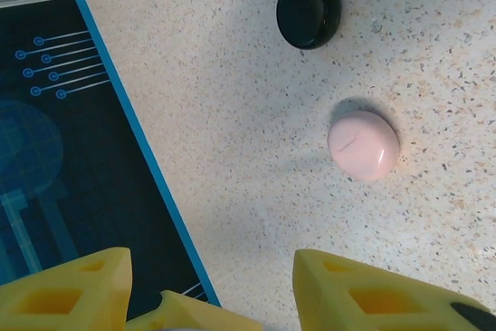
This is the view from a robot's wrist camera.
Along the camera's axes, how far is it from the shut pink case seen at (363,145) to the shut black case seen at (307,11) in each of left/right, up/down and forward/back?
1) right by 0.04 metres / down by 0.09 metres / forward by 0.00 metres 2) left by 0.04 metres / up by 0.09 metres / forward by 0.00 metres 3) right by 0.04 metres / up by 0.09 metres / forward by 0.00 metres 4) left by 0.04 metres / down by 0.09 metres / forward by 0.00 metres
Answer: 2
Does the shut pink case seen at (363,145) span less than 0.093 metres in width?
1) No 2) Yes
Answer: 2
